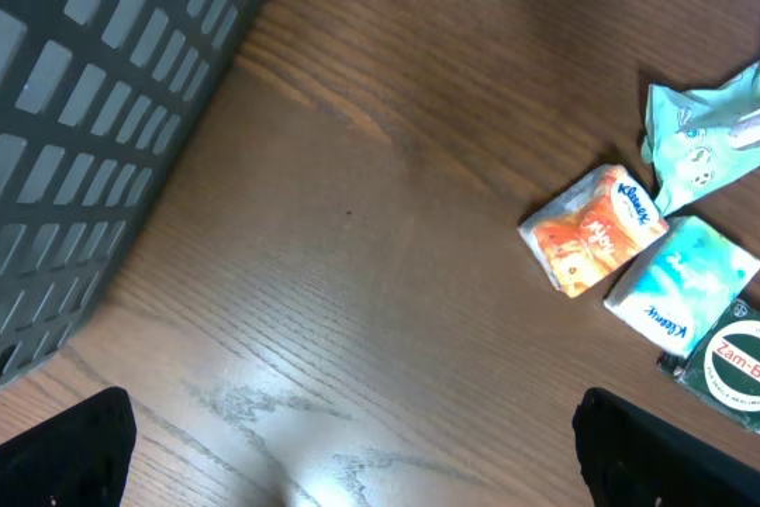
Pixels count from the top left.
<question>Please say distance from gripper finger tip until the teal Kleenex pack seen at <686, 279>. I need it in centimetres.</question>
<answer>27.0 cm.</answer>
<question>The green packet seen at <738, 375> sits on which side of the fingers, left or right?</question>
<answer>Right.</answer>
<question>how far ahead along the gripper direction is the green packet seen at <738, 375>
I need it in centimetres.</question>
<answer>14.6 cm.</answer>
<question>Relative to the gripper, how far over to the left or right is the orange packet seen at <597, 224> (centimetres)?</question>
<answer>14.8 cm to the right.</answer>
<question>How far does the arm still need to advance before the fingertips are even with the orange packet seen at <597, 224> (centimetres)?</question>
<answer>18.2 cm.</answer>
